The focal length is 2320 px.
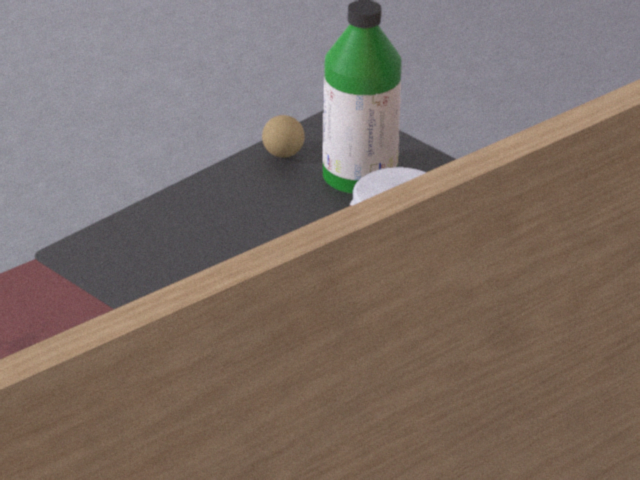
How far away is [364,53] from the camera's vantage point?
206.8 centimetres

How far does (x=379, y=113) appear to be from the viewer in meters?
2.093

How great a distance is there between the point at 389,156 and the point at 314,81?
4.970 feet

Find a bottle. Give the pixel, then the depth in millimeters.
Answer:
(361, 100), 2081 millimeters

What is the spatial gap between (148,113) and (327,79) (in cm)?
147.2

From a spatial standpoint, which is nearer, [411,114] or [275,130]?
[275,130]

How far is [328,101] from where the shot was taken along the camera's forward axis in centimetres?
210.3

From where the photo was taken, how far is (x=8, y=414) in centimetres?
110.3

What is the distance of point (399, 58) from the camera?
82.45 inches

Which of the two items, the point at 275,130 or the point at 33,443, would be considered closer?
the point at 33,443

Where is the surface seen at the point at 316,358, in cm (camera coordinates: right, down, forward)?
(-0.2, 6.3, 123.6)

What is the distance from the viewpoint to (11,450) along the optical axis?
1115 mm

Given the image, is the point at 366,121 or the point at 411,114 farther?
the point at 411,114

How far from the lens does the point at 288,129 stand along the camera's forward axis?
2.163 meters

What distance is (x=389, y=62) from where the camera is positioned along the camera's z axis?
6.817 ft

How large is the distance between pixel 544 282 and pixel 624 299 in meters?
0.083

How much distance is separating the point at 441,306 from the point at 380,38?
2.680ft

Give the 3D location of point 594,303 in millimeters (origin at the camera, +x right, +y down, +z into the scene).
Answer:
(164, 38, 1384)
